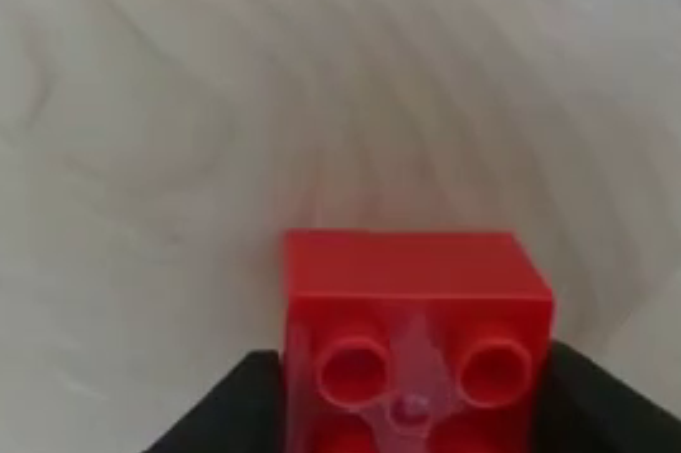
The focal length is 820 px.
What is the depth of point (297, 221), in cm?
11.4
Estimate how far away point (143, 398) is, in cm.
12.4
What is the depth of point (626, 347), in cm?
12.6
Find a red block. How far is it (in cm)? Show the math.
Pixel: (418, 304)
Edge pixels: (287, 383), (532, 383)
Size in pixels = 532 - 287 = 245 px
True size: about 2.9 cm
Distance = focal length * true size / size in pixels = 820 * 2.9 / 245 = 9.7 cm
